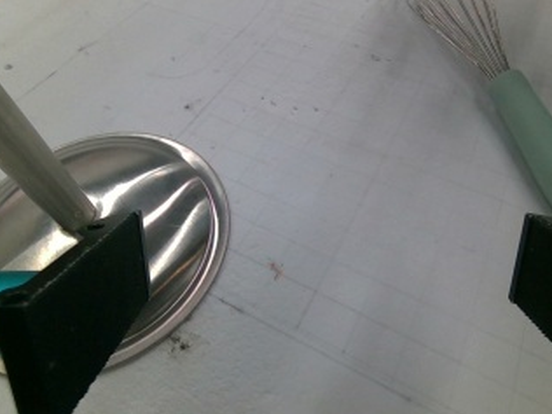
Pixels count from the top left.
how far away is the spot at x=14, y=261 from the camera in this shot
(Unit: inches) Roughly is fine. 8 inches
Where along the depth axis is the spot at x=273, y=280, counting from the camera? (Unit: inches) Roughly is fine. 8 inches
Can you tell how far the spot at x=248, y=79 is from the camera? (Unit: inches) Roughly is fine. 11 inches
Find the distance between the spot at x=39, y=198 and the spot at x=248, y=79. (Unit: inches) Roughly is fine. 7 inches
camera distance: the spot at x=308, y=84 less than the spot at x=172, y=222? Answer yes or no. no
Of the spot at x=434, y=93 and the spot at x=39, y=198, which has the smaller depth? the spot at x=39, y=198
